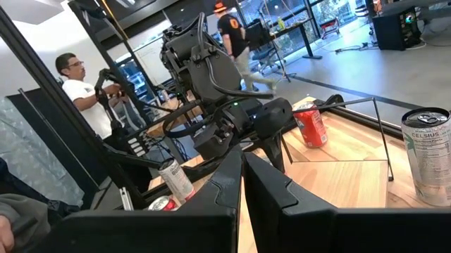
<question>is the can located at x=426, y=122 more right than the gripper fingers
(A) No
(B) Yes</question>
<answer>(B) Yes</answer>
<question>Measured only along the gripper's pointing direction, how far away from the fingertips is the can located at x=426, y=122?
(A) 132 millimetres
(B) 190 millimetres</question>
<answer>(B) 190 millimetres</answer>
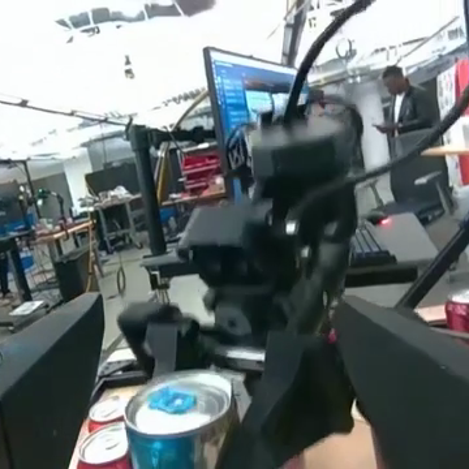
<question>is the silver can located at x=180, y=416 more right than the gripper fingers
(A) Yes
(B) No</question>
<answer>(B) No</answer>
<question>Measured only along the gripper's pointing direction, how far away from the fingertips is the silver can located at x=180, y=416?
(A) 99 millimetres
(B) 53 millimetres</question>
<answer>(B) 53 millimetres</answer>
